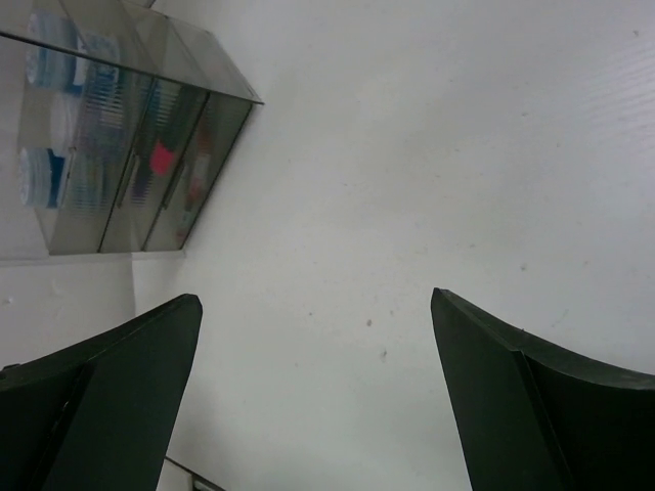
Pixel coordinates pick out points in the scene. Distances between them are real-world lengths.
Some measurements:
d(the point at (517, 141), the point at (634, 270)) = 93 millimeters
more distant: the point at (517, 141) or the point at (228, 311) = The point at (228, 311)
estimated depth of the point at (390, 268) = 306 millimeters
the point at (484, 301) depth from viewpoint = 255 millimeters
